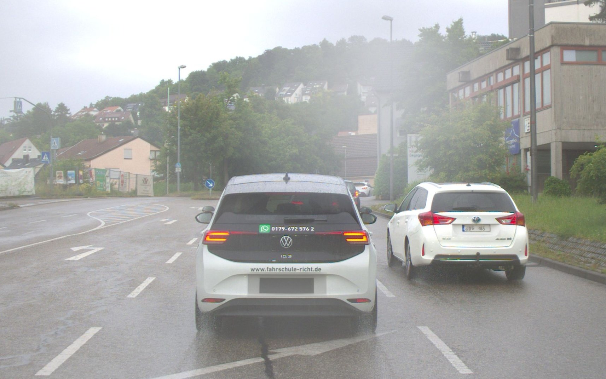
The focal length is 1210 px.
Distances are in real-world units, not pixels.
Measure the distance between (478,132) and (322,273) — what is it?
29757mm

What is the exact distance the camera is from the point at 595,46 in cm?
5027

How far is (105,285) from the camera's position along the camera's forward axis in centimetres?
1655

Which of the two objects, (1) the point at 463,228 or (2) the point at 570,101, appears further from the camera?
(2) the point at 570,101

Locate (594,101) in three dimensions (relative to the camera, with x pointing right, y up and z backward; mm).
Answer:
(12028, 3617, -50131)

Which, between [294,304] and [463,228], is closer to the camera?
[294,304]

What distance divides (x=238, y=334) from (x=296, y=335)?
532 millimetres

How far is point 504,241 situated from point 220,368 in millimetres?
6887

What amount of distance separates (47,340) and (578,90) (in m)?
41.5

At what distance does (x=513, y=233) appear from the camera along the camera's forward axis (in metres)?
16.8

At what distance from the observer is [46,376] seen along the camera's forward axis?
9269mm

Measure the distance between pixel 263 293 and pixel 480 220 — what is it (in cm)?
680

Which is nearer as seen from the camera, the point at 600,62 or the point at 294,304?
the point at 294,304

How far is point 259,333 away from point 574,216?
1563cm

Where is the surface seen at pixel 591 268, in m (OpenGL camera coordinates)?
(4.55, -1.24, -19.16)

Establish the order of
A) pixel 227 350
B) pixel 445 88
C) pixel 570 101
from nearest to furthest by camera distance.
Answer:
pixel 227 350, pixel 570 101, pixel 445 88

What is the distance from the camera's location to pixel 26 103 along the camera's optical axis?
76855 millimetres

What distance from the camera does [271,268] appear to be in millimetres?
10831

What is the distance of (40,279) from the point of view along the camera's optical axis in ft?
57.9

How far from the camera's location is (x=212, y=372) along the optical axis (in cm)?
962

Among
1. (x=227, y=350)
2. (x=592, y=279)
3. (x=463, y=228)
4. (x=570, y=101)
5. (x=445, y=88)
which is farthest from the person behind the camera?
(x=445, y=88)

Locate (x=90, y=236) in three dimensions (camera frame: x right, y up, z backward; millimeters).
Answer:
(-5247, -1146, -29826)

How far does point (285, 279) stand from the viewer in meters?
10.8
